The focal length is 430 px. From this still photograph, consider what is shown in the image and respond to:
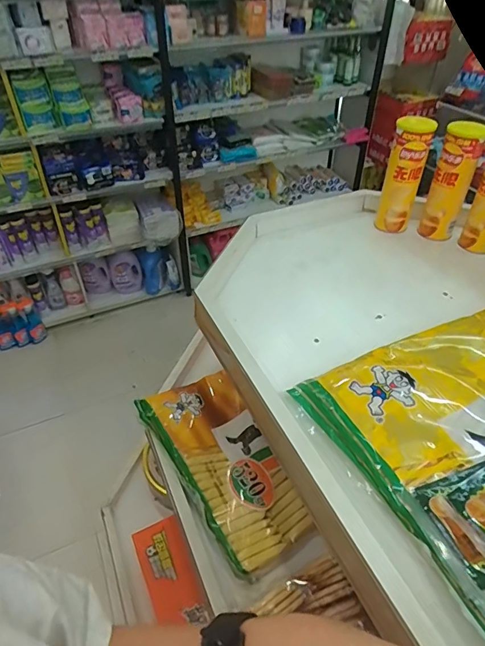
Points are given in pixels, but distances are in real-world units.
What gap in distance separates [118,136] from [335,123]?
1345mm

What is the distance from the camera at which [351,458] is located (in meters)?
0.479

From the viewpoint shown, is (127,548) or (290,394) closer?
(290,394)

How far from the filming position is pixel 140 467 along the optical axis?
120.7 cm

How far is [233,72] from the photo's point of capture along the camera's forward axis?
6.494ft

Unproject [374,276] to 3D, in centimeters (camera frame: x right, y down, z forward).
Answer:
(24.8, -8.8, 80.3)

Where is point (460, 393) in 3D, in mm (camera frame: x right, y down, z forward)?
(261, 84, 514)

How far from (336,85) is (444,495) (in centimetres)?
226.4

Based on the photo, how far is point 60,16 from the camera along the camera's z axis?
1508 millimetres

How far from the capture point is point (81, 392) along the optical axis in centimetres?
219.7

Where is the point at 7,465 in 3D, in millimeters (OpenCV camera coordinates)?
(-1106, 670, 2013)

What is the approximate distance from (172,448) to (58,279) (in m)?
1.845

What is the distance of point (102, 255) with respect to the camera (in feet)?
7.600

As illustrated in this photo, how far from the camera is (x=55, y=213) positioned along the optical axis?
2.071 metres

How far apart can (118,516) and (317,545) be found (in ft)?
2.053

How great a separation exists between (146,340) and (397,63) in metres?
1.924

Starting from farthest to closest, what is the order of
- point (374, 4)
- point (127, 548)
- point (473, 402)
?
point (374, 4) → point (127, 548) → point (473, 402)

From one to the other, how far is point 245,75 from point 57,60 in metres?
0.825

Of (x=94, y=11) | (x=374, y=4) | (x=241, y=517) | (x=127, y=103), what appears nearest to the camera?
(x=241, y=517)

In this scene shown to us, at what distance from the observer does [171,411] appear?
32.16 inches

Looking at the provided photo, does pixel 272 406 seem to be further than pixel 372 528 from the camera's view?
Yes

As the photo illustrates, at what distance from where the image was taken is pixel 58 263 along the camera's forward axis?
221.9cm
